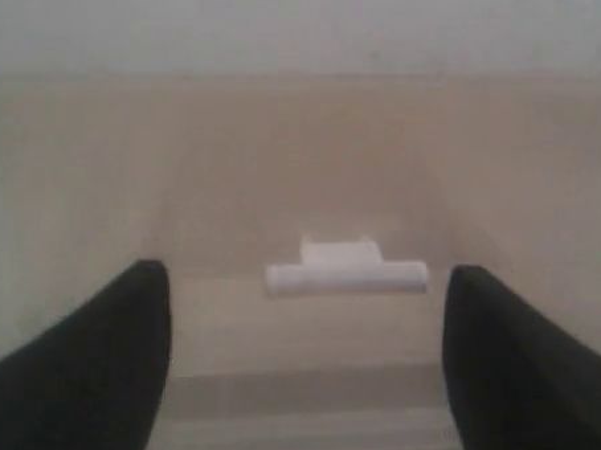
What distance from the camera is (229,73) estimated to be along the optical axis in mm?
102

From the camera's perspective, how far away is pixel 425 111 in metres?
0.116

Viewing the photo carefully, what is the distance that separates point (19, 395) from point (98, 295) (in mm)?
27

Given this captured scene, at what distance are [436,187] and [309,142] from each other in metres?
0.027

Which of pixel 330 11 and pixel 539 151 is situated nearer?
pixel 330 11

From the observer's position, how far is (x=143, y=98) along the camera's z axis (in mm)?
111

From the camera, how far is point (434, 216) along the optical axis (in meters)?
0.130

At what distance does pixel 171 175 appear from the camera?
0.399 feet

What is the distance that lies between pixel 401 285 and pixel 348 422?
0.034 m

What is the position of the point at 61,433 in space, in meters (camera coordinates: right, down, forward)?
(-0.026, 0.023, 0.076)

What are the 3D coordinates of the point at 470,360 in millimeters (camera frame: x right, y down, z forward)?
(30, 23, 116)

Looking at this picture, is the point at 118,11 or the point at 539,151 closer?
the point at 118,11

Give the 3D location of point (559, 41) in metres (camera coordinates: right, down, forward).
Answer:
(0.043, -0.031, 0.106)

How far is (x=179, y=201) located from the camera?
0.125 metres

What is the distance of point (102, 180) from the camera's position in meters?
0.122

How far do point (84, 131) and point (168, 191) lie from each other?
1.9cm

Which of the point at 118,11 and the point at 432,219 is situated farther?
the point at 432,219

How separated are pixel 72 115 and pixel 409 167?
62 millimetres

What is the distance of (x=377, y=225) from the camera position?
13.0 cm

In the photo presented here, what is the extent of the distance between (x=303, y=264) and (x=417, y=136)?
0.115ft

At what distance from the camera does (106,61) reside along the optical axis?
0.098 m
